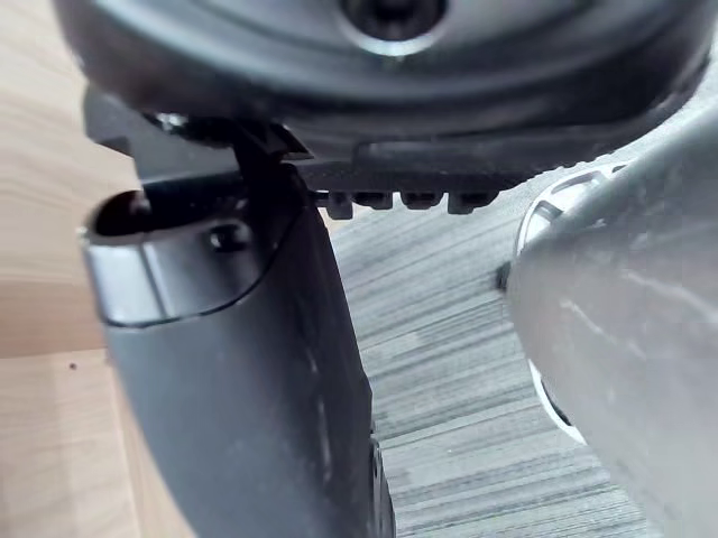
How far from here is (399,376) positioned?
65.6 cm

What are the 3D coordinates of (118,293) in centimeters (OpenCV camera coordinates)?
(-3.4, 0.2, 4.6)

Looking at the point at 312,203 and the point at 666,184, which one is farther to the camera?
the point at 666,184

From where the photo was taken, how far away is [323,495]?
0.068 metres

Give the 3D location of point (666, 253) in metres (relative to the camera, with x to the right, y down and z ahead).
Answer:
(0.081, -0.006, 0.091)

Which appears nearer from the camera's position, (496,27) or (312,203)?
(496,27)

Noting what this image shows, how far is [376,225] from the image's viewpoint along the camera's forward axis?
705mm

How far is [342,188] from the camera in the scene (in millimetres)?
84

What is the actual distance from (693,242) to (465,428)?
60.1 centimetres

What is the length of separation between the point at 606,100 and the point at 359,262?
0.662m

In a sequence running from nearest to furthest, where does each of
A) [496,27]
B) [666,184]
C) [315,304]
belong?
[496,27]
[315,304]
[666,184]

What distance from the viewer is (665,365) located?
95 mm

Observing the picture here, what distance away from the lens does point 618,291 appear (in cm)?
11.1

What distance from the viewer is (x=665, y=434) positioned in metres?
0.098

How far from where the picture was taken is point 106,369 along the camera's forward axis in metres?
0.685

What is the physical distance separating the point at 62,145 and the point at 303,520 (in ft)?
1.172

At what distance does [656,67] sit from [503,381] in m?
0.614

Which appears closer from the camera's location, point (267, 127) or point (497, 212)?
point (267, 127)

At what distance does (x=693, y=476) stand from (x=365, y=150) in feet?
0.407

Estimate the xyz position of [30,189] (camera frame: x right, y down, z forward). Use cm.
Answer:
(-29.8, -7.7, 29.5)

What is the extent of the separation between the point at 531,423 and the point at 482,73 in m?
0.645

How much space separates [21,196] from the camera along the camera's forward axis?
29.6 cm

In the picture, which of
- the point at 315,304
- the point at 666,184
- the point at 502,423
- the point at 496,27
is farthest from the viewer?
the point at 502,423
